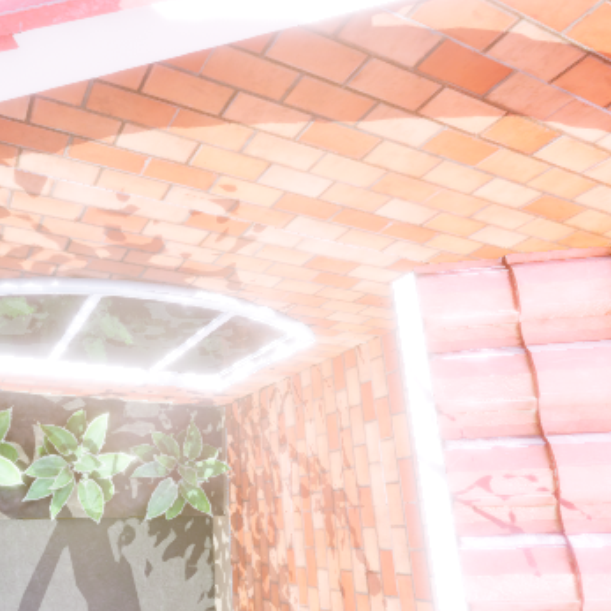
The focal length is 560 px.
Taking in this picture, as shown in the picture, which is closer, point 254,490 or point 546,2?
point 546,2

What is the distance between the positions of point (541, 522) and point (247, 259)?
61.3 inches

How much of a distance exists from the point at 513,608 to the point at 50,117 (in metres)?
2.30

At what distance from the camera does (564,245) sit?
268 centimetres

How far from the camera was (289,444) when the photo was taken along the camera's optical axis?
424 cm

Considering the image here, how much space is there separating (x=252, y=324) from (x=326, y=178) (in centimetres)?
150

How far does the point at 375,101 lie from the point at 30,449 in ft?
12.6

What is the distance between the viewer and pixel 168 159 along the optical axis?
1773 millimetres

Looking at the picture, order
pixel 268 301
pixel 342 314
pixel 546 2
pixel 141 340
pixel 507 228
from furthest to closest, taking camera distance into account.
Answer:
pixel 141 340, pixel 342 314, pixel 268 301, pixel 507 228, pixel 546 2

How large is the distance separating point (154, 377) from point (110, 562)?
5.77 feet

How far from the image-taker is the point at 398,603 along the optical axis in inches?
124

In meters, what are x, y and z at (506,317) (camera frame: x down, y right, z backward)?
(0.07, 0.82, -2.58)

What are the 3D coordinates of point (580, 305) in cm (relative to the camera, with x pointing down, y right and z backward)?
(2, 110, -256)

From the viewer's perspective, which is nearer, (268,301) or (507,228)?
(507,228)

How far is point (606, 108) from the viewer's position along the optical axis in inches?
72.6

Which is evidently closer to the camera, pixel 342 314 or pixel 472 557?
pixel 472 557

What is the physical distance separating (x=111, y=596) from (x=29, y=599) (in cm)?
67

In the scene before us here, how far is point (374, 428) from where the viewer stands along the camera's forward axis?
3535mm

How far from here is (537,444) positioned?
2360 millimetres

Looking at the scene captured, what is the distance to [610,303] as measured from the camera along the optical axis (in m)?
2.57

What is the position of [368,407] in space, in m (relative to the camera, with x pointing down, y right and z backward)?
(0.65, 0.37, -3.61)

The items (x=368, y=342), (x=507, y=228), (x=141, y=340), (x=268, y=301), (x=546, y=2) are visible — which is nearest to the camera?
(x=546, y=2)

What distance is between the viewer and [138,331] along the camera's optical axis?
3263 millimetres
